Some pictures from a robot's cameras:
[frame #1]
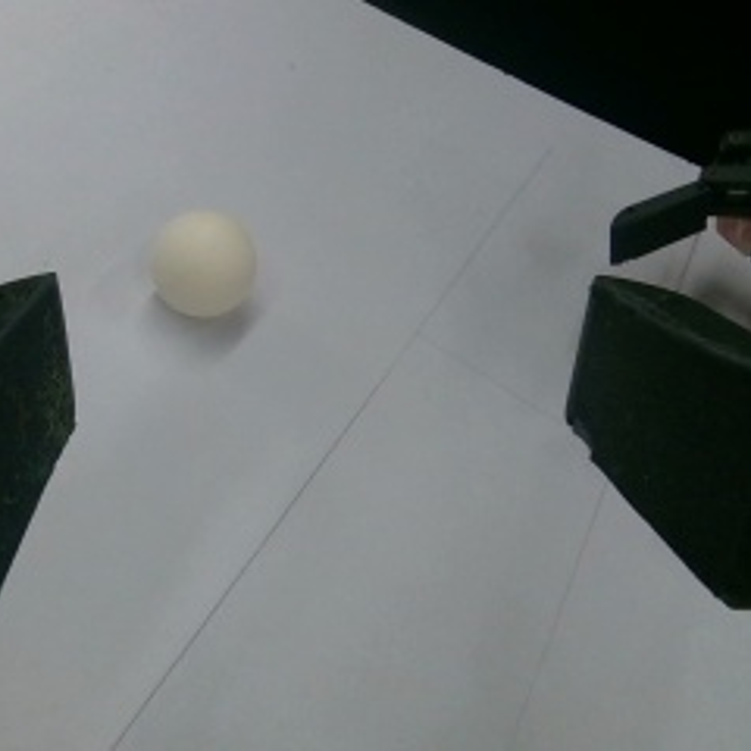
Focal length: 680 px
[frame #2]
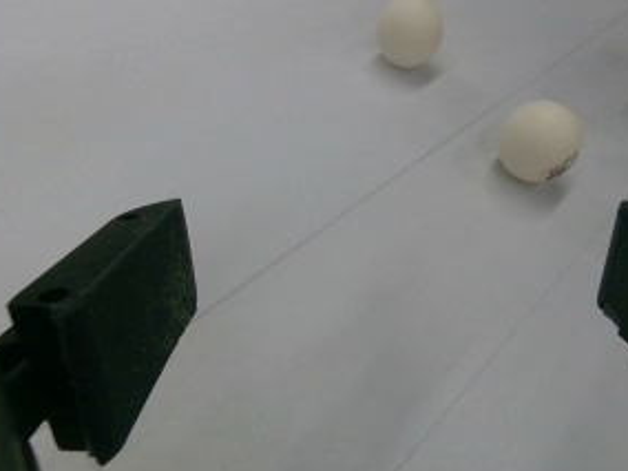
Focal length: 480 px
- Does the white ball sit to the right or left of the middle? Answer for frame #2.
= right
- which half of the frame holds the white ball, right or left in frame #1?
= left
